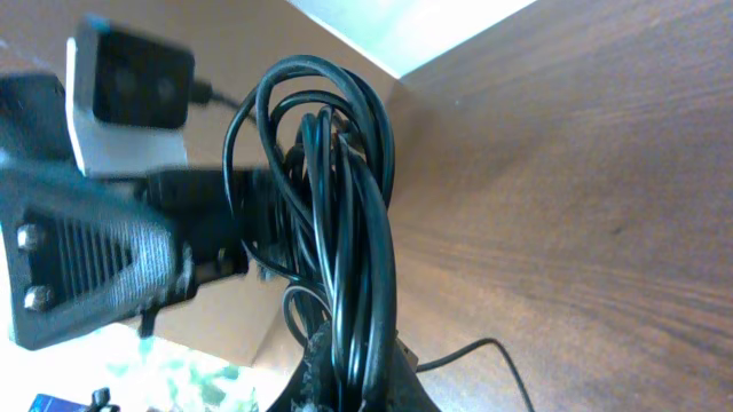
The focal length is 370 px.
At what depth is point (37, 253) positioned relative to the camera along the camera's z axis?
12.2cm

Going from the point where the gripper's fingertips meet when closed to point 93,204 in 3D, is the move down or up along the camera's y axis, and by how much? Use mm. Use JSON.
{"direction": "up", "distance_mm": 35}

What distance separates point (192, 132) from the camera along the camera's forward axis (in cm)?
80.7

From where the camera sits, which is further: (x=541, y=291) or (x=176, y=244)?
(x=541, y=291)

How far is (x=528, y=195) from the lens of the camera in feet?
1.227

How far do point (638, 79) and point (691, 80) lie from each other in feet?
0.151

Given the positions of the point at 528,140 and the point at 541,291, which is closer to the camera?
the point at 541,291

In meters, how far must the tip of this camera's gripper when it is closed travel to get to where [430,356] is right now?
0.320

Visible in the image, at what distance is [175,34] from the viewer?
0.783 m

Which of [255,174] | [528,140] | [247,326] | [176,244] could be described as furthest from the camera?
[247,326]

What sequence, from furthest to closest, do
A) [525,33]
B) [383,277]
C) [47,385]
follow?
[47,385] → [525,33] → [383,277]

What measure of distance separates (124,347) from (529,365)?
2.495m

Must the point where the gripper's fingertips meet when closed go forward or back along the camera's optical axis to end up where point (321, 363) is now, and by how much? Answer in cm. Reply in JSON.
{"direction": "back", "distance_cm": 2.5}

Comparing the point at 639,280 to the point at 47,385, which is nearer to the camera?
the point at 639,280

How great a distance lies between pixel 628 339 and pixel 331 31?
870 millimetres

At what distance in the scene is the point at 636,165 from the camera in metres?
0.289

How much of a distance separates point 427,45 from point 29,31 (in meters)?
0.776

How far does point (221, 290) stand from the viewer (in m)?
0.854

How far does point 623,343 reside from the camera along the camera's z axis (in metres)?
0.237

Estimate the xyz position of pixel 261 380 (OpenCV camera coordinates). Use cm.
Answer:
(-21.2, 36.5, 77.0)

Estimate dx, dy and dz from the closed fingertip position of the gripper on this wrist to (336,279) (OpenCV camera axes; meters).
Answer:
(-0.006, -0.018, -0.012)

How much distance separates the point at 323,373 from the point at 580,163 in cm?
34.7

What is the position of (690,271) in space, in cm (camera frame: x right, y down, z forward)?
(20.0, 4.1, 22.5)

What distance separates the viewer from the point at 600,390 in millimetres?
235

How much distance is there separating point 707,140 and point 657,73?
0.089 metres

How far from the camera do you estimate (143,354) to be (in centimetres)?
217.6

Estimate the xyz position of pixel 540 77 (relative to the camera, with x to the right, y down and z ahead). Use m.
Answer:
(0.216, -0.157, 0.452)
